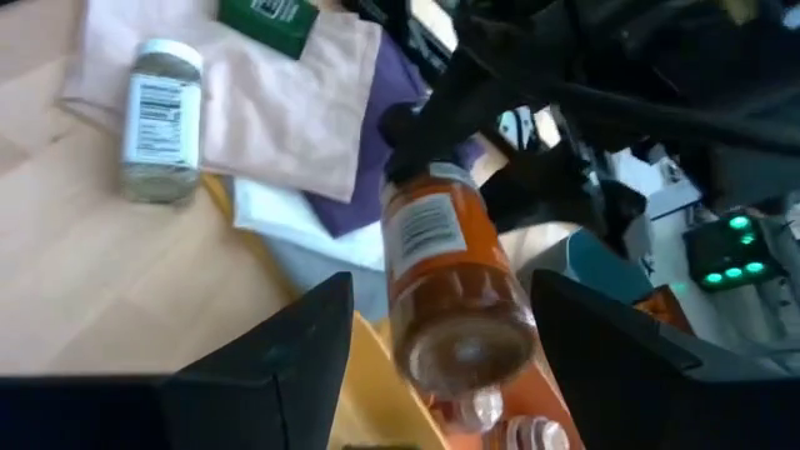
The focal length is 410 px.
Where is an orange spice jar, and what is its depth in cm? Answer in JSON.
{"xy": [459, 310], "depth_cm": 11.4}
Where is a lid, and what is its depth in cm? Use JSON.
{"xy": [156, 45], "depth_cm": 27.7}
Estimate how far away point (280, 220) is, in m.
0.314
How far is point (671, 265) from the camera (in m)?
3.003
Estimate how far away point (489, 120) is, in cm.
16.0
